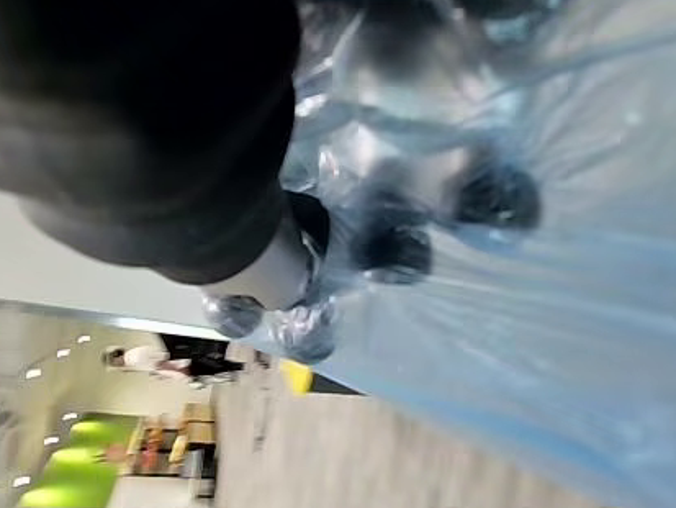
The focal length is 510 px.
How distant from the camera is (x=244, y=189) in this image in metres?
0.098

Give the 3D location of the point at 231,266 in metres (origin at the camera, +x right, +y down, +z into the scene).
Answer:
(-0.024, 0.003, 0.115)

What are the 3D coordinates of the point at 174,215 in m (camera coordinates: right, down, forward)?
(-0.029, -0.007, 0.089)

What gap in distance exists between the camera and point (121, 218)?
8.6cm

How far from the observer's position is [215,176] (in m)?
0.089

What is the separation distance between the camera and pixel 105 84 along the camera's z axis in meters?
0.071

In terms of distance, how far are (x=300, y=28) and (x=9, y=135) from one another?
0.052m

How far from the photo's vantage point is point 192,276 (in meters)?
0.114

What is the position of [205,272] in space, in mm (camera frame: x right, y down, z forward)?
(-29, 4, 112)

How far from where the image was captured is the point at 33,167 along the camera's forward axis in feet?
0.250

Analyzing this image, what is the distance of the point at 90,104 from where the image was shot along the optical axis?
72 mm

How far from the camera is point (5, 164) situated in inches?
2.98

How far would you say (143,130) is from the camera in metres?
0.077
